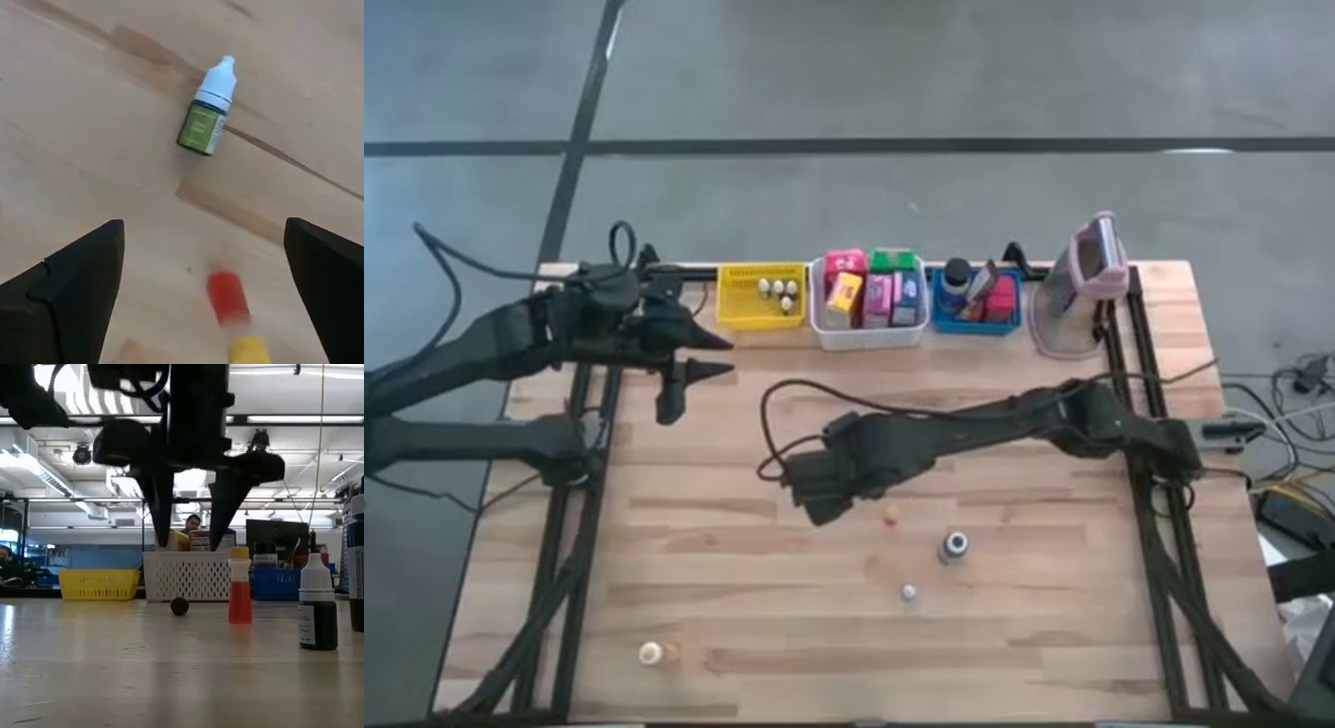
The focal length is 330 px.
1. Could you estimate how far the red bottle located at (229,297) is from the camera?
a: 4.1 inches
b: 6.6 inches
b
2. Length of the straight line joining the red bottle located at (229,297) and the spot at (192,154)?
a: 1.8 inches
b: 3.0 inches
b
3. Give an estimate of the distance between the spot at (75,129) and the spot at (246,307).
a: 3.2 inches
b: 11.8 inches
c: 4.9 inches
d: 7.6 inches
c
4. Which would the camera see as farther away: the spot at (342,252) or the spot at (192,154)?
a: the spot at (192,154)
b: the spot at (342,252)
a
5. Check whether the spot at (323,272) lies at a greater depth than the spot at (75,129).
a: No
b: Yes
a
6. Can you tell how far the spot at (235,25) is from the camera?
a: 28.4 inches
b: 6.5 inches
c: 3.1 inches
d: 13.6 inches
b
7. the depth at the spot at (246,307)?
a: 6.3 inches
b: 11.7 inches
a
